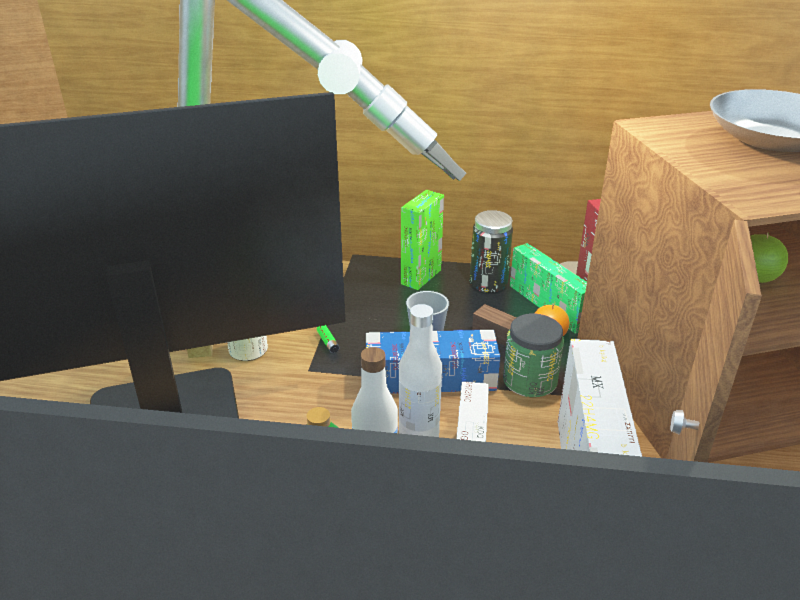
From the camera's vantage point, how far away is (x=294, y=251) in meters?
1.071

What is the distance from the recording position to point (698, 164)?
38.27 inches

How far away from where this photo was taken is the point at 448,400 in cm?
119.8

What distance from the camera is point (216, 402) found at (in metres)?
1.179

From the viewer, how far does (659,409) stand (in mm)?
1082

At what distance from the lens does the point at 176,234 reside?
1005mm

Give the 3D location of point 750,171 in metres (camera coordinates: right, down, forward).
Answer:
(0.443, -0.163, 0.955)

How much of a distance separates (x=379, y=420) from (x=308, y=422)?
0.307 feet

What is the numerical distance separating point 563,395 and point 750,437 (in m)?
0.285

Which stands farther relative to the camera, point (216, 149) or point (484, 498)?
point (216, 149)

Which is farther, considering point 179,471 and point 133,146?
point 133,146

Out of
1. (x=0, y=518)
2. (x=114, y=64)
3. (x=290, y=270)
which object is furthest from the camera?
(x=114, y=64)

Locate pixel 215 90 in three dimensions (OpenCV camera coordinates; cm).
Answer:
(-40.2, -45.7, 164.5)

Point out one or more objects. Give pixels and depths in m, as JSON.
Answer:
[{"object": "box", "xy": [421, 239], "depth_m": 1.402}]

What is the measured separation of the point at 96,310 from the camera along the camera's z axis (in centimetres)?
103.2

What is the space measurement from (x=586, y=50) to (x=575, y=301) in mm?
533

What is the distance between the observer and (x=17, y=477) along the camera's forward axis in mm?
821

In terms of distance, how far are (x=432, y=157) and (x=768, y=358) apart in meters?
0.659
